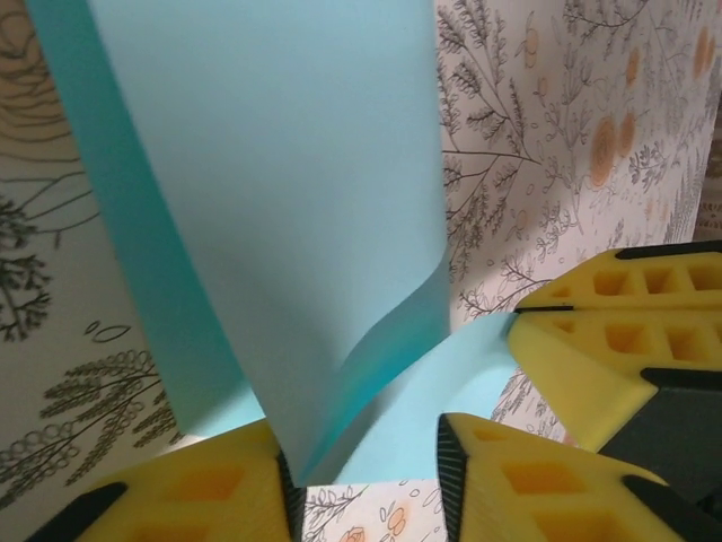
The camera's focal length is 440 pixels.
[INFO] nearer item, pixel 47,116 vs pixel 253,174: pixel 47,116
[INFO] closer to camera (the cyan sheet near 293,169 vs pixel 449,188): cyan sheet near 293,169
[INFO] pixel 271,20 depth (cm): 9
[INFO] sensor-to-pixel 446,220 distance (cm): 15
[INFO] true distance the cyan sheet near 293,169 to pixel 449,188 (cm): 7
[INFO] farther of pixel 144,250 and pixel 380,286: pixel 380,286
